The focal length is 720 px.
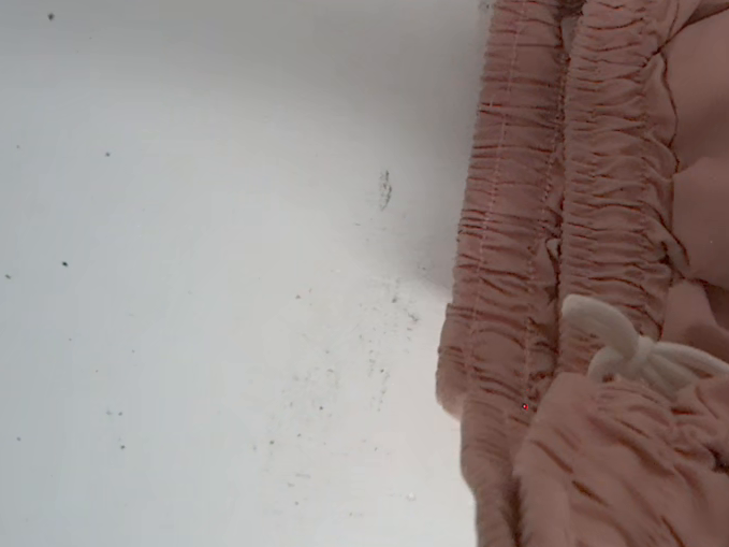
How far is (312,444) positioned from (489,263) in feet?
0.280

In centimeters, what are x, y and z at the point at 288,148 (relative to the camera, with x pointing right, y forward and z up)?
(-2.4, 26.5, 4.1)

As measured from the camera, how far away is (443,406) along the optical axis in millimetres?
251

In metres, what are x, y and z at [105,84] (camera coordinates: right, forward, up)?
(-0.084, 0.272, 0.061)

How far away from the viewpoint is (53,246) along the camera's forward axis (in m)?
0.273

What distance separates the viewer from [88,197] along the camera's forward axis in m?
0.272

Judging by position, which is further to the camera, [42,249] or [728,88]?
[42,249]

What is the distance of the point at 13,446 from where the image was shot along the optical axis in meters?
0.274

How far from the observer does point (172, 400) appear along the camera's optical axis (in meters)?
0.268

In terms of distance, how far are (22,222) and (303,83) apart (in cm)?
10.2

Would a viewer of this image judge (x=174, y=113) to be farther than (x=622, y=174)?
Yes

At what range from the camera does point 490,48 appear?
244mm

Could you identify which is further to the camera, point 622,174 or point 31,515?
point 31,515

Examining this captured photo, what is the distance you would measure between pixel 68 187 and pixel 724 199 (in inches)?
8.69

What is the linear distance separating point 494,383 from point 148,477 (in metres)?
0.122

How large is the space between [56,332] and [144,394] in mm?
34

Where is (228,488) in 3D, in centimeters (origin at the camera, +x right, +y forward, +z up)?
(-4.2, 26.6, -6.7)

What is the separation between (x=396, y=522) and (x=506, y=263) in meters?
0.094

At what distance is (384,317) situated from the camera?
0.856 feet

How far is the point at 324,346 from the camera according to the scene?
26.3 centimetres

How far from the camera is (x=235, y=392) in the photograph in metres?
0.266
